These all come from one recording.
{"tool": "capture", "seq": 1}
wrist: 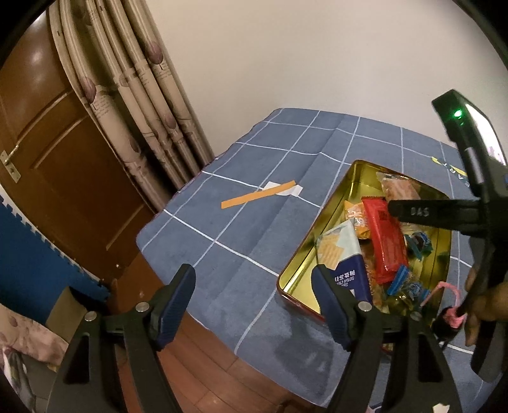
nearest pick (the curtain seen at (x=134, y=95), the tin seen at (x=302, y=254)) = the tin
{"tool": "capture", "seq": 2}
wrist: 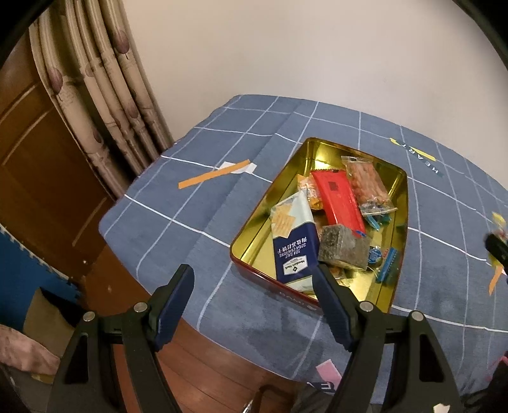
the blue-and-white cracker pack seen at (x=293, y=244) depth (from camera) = 212 millimetres
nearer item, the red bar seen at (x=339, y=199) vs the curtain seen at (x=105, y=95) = the red bar
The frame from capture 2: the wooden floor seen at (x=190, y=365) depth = 574 millimetres
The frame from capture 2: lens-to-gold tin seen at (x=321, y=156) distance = 314 millimetres
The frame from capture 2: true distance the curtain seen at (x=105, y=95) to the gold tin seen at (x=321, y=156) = 883 millimetres
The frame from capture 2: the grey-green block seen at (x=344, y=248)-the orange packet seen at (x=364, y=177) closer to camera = the grey-green block
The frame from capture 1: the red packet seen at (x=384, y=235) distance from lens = 195 millimetres
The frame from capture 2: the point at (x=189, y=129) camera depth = 858 millimetres
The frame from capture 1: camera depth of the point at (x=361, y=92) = 389 millimetres
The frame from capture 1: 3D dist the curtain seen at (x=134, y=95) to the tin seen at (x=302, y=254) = 892 millimetres
